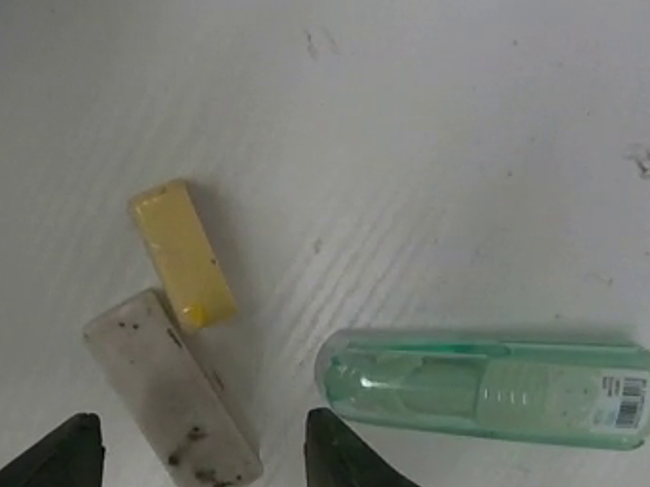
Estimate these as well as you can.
Question: Suppose the picture is reflected across a vertical line. Would the white speckled eraser then sit to the right or left of the green tube?
Answer: Right.

Question: If a spotlight sweeping sideways lit the white speckled eraser first and then the green tube, which way was it moving, left or right?
Answer: Right.

